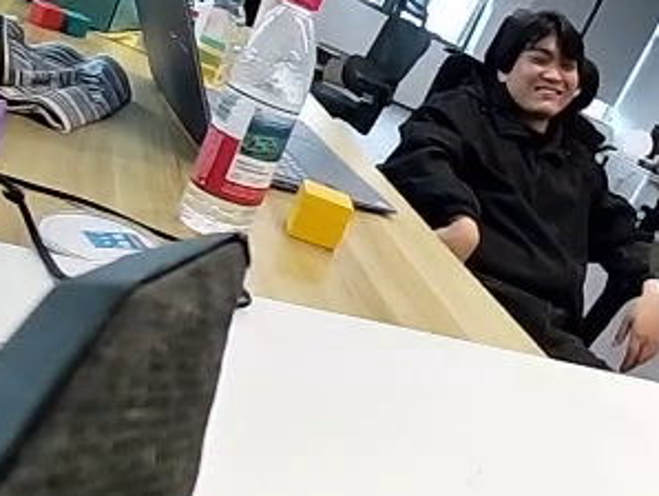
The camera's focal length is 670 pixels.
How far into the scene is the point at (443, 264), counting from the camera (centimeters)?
78.2 cm
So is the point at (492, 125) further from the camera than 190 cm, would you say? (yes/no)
no
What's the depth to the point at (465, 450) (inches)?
16.6 in
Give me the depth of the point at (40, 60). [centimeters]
75.4 cm
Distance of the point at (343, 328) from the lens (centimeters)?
49.8 cm
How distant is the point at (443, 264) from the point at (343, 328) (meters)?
0.312 m
